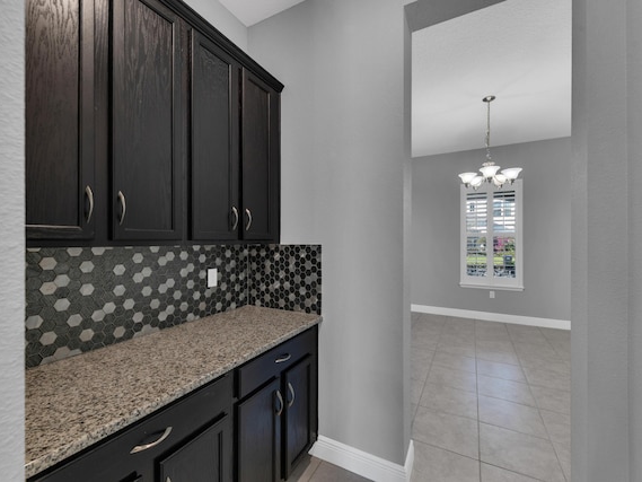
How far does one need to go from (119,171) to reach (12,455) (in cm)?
103

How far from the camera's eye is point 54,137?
96cm

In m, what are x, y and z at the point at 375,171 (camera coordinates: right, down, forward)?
(0.32, -0.42, 1.76)

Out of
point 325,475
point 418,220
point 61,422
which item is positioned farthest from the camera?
point 418,220

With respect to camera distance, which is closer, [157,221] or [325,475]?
[157,221]

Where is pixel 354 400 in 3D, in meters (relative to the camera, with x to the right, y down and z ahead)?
(0.21, 0.97, 1.82)

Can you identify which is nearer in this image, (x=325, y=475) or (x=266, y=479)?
(x=266, y=479)

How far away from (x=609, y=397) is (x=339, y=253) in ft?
4.29

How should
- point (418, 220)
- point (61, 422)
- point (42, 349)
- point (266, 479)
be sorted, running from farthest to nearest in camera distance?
point (418, 220) > point (266, 479) > point (42, 349) > point (61, 422)

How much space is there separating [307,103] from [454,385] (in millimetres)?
2826

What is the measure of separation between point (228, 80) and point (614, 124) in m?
1.64

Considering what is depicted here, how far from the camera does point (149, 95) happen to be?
4.12ft

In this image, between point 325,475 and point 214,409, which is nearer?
point 214,409

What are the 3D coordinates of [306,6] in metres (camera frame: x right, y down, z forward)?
(-0.10, -1.58, 2.00)

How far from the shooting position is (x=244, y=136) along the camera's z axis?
174cm

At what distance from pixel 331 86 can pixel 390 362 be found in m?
1.74

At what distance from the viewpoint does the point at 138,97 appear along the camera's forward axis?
3.97ft

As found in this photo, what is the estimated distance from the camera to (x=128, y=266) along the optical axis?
1484 millimetres

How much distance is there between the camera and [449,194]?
5379 millimetres

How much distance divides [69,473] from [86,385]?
324 millimetres

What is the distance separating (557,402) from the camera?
2.60 m

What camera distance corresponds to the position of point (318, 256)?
1950 millimetres

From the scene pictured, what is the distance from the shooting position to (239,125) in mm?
1719
